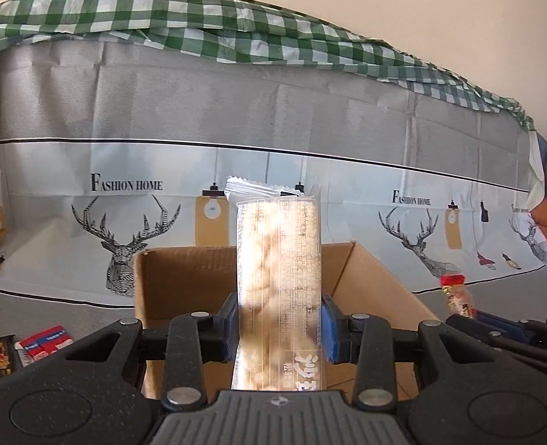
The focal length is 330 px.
<question>In this image, which is closer: the open cardboard box at 169,275 or the printed cloth at 291,113?</question>
<answer>the open cardboard box</answer>
<question>How far does the spot at 382,235 lie from the point of view of this shot (inches)?</question>
<answer>about 27.5 inches</answer>
<question>The spot at 123,132: more than 30 inches from the lens or not? Reply YES or NO.</question>
<answer>NO</answer>
<question>Depth to the spot at 267,205, please. Measure in inches.</question>
<answer>about 5.3 inches</answer>
